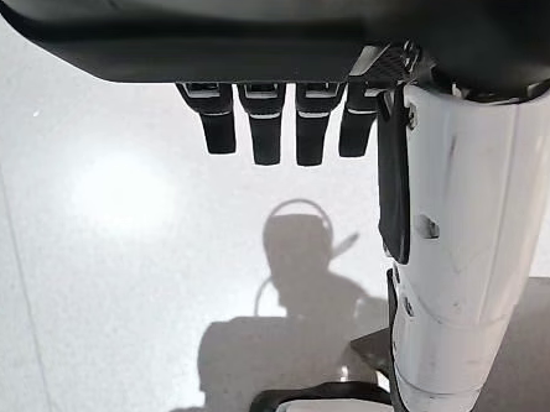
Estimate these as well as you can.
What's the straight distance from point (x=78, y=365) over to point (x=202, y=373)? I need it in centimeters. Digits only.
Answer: 15.7
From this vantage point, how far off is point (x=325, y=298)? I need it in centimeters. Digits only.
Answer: 54.2
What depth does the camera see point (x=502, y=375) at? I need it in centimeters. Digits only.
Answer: 51.1
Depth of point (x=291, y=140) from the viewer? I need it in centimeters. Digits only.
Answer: 59.0
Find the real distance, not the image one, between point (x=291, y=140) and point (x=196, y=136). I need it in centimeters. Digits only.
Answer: 14.1
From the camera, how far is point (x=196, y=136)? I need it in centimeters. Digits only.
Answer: 59.9
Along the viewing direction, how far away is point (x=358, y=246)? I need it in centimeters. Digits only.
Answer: 55.6
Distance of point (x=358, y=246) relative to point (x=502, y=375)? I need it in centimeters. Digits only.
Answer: 24.0
